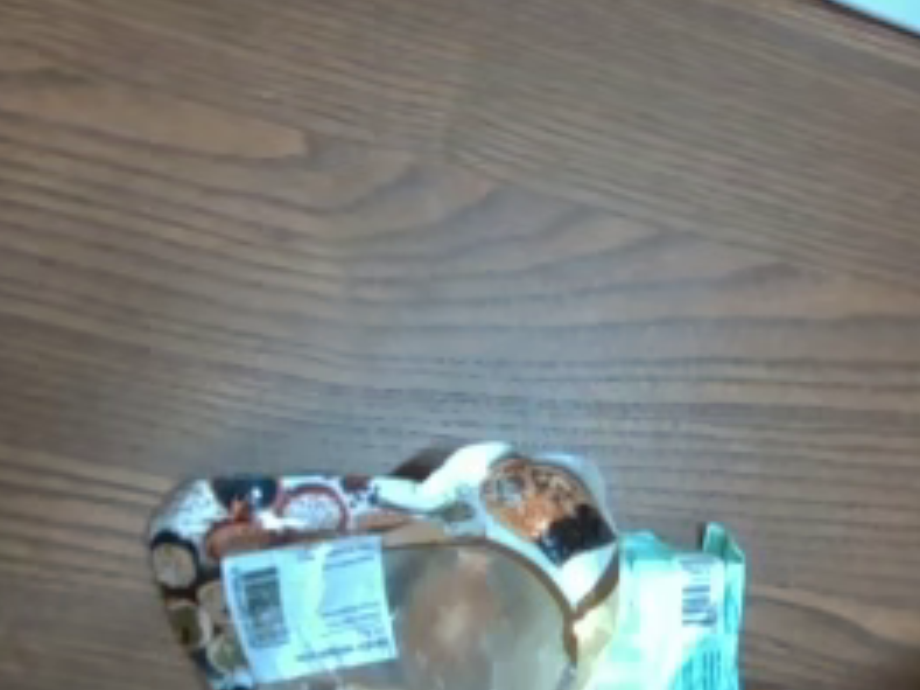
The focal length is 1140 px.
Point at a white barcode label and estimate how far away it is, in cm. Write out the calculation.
Location: (313, 614)
Endpoints: (230, 622), (382, 598)
Size in pixels = sqrt((382 - 230)**2 + (622 - 598)**2) = 154 px
Real size ~ 4.8 cm
Distance from the camera = focal length * real size / size in pixels = 1140 * 4.8 / 154 = 35.5 cm
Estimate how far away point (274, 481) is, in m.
0.352
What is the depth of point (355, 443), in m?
0.381
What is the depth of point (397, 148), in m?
0.392
